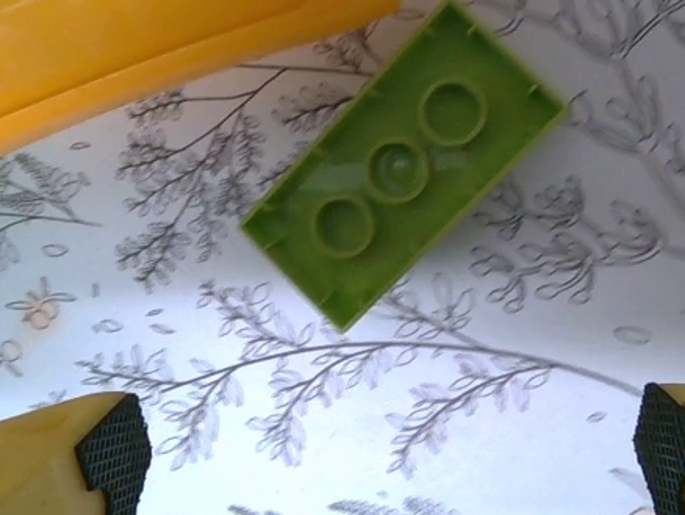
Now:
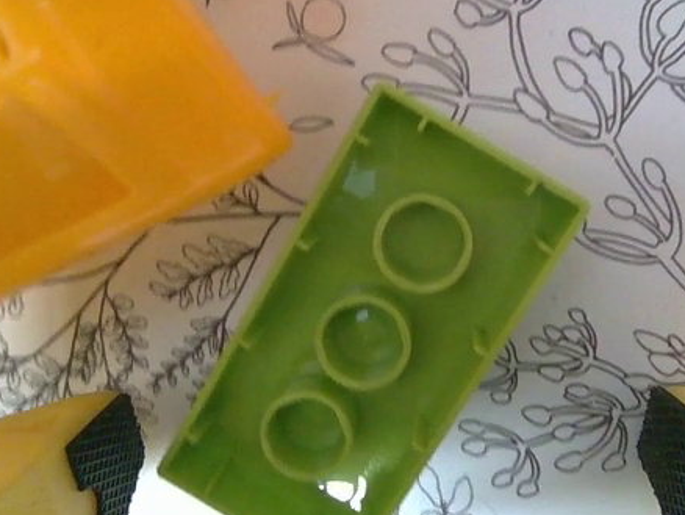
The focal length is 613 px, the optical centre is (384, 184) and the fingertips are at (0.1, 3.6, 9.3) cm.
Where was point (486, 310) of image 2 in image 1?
[483, 165]
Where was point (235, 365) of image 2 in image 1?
[306, 165]
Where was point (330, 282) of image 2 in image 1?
[383, 126]
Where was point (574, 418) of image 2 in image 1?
[557, 259]
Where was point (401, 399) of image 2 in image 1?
[412, 215]
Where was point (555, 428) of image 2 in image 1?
[542, 264]
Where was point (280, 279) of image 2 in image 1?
[350, 115]
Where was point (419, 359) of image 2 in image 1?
[431, 189]
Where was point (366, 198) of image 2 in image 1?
[422, 73]
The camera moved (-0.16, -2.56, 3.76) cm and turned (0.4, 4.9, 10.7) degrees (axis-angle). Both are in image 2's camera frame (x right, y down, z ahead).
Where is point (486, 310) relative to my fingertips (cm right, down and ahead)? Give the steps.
In image 1: (483, 165)
Lens distortion: small
With the camera's turn undone = (483, 165) rotated by (-0.4, -4.9, -10.7) degrees = (425, 156)
Disparity in y = 156 - 310 = -154 px
Pixels from centre = 156 - 184 = -28 px
Depth = (focal length * move down - pixels from centre * move ahead) / disparity = (613 * (-2.56) - (-28) * 3.76) / (-154) = (-1569.28 - (-105.28)) / (-154) = -1464 / (-154) = 9.5 cm
Right of the camera = (x - centre x) * depth / focal length = (486 - 384) * 9.5 / 613 = 1.6 cm
Down from the camera = (y - centre y) * depth / focal length = (310 - 184) * 9.5 / 613 = 2.0 cm
From the fingertips = (right, down, depth) - fingertips = (1.6, 2.0, 9.5) - (0.1, 3.6, 9.3) = (1.5, -1.6, 0.2) cm
Between the fingers? maybe
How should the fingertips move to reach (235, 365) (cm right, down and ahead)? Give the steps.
In image 1: (306, 165)
Lens distortion: small
With the camera's turn undone = (306, 165) rotated by (-0.4, -4.9, -10.7) degrees = (251, 189)
Disparity in y = 189 - 365 = -176 px
Pixels from centre = 189 - 184 = 5 px
Depth = (focal length * move down - pixels from centre * move ahead) / disparity = (613 * (-2.56) - 5 * 3.76) / (-176) = (-1569.28 - 18.8) / (-176) = -1588.08 / (-176) = 9.0 cm
Right of the camera = (x - centre x) * depth / focal length = (235 - 384) * 9.0 / 613 = -2.2 cm
Down from the camera = (y - centre y) * depth / focal length = (365 - 184) * 9.0 / 613 = 2.7 cm
From the fingertips = (right, down, depth) - fingertips = (-2.2, 2.7, 9.0) - (0.1, 3.6, 9.3) = (-2.3, -0.9, -0.3) cm
Between the fingers? maybe
